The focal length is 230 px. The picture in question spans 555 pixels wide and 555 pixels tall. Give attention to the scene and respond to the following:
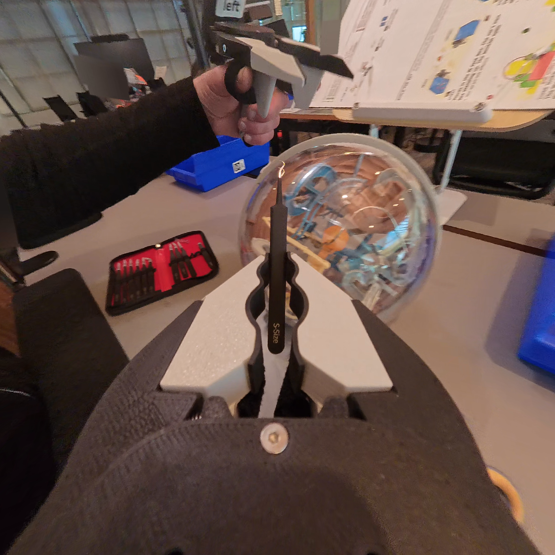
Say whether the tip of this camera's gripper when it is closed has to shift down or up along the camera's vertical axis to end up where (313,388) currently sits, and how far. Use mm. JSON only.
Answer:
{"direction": "down", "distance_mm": 49}

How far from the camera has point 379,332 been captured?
80 mm

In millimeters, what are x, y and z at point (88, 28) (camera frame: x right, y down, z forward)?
(-3940, -5180, 4849)

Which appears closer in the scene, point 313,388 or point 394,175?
point 313,388

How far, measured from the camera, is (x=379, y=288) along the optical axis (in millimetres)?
181

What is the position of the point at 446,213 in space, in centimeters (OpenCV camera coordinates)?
(32.4, -12.3, 44.6)

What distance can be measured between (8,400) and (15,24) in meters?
7.734

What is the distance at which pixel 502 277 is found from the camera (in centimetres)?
32.4

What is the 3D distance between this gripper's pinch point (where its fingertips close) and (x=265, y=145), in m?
0.721

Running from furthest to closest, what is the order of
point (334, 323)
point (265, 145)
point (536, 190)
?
point (536, 190) → point (265, 145) → point (334, 323)

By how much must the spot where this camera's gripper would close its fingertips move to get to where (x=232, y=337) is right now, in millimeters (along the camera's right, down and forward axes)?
(-16, 35, -75)

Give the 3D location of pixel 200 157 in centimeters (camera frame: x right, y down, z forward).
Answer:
(-20.2, -31.3, 60.7)

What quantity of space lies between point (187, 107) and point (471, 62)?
1.376 feet

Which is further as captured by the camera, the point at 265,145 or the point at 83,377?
the point at 265,145

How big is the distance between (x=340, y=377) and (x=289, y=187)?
6.95 inches

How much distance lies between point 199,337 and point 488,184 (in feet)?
5.412

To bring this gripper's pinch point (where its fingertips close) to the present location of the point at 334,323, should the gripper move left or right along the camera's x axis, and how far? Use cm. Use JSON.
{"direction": "right", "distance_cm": 2.0}

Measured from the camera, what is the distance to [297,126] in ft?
6.643

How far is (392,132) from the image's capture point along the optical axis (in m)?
3.003

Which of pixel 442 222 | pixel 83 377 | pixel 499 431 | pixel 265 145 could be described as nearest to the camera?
pixel 499 431

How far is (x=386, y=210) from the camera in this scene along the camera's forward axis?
17.9 centimetres

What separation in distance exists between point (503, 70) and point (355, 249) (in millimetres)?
393

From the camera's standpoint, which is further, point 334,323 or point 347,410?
point 334,323

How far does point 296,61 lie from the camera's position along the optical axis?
21.3cm

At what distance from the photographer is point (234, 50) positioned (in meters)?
0.237

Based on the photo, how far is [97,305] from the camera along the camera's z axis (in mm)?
377

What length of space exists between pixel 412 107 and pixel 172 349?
48.2cm
